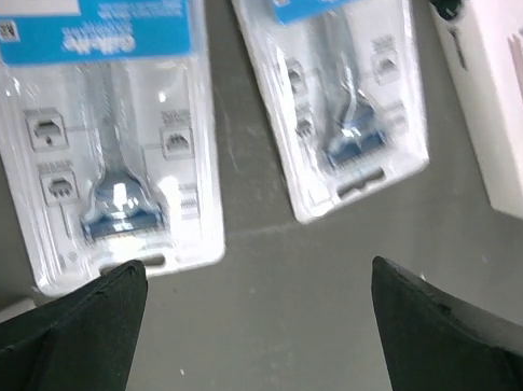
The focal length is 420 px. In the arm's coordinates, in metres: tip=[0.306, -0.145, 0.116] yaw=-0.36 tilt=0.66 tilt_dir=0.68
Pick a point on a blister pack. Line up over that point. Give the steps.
Blister pack: pixel (90, 47)
Spot straight below the gripper: (195, 199)
Error right in the picture ≈ -0.046 m
Error up in the picture ≈ 0.078 m
Picture right, in the arm's axes = (cos(yaw), sin(yaw)) = (cos(-0.36), sin(-0.36)) = (0.936, -0.352)
Picture up, in the arm's axes = (-sin(yaw), cos(yaw)) = (0.352, 0.936)
Move = error right × picture right + error up × picture up = -0.046 × (0.936, -0.352) + 0.078 × (0.352, 0.936) = (-0.016, 0.089) m
New position = tip + move = (0.306, -0.145) + (-0.016, 0.089) = (0.290, -0.056) m
Length of the move = √((-0.016)² + 0.089²) = 0.090 m
Lined up before the move (within 0.02 m)? 0.090 ≥ 0.02, so no
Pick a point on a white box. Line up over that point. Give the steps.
White box: pixel (499, 15)
Spot straight below the gripper: (195, 199)
Error right in the picture ≈ 0.168 m
Error up in the picture ≈ 0.096 m
Picture right, in the arm's axes = (cos(yaw), sin(yaw)) = (cos(-0.36), sin(-0.36)) = (0.936, -0.352)
Picture up, in the arm's axes = (-sin(yaw), cos(yaw)) = (0.352, 0.936)
Move = error right × picture right + error up × picture up = 0.168 × (0.936, -0.352) + 0.096 × (0.352, 0.936) = (0.191, 0.031) m
New position = tip + move = (0.306, -0.145) + (0.191, 0.031) = (0.497, -0.114) m
Length of the move = √(0.191² + 0.031²) = 0.193 m
Lined up before the move (within 0.02 m)? 0.193 ≥ 0.02, so no
